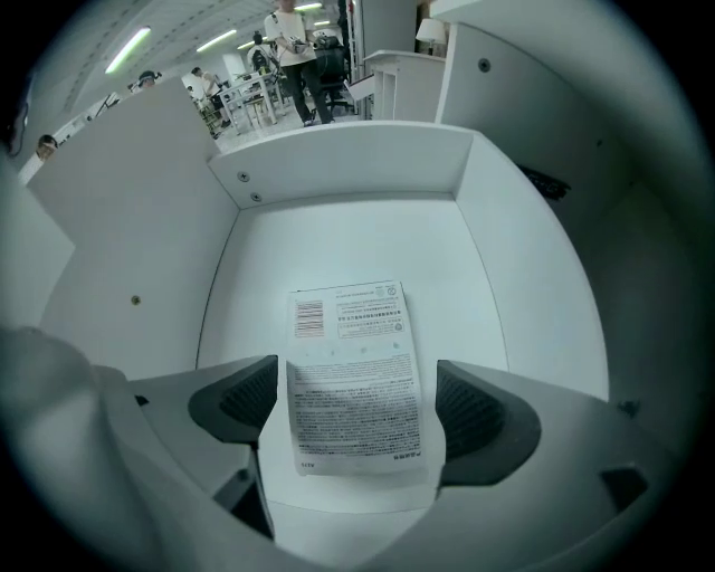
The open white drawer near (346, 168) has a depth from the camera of 15.4 cm.
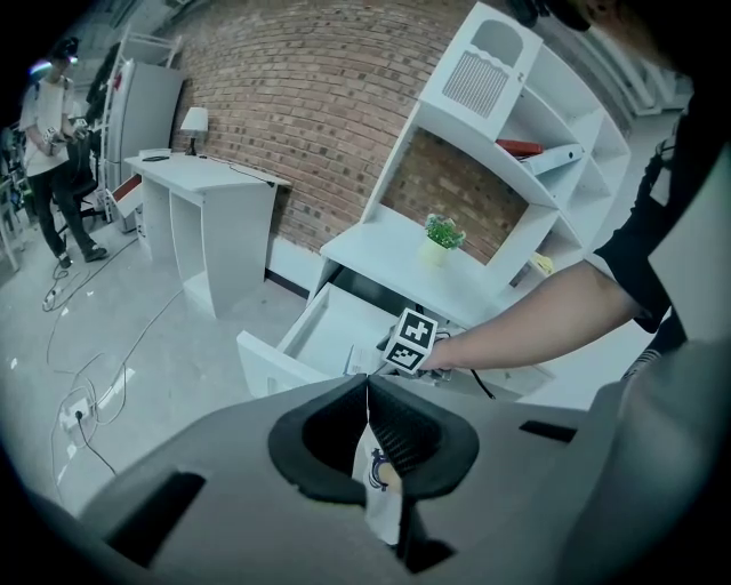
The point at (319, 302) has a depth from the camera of 42.4 cm.
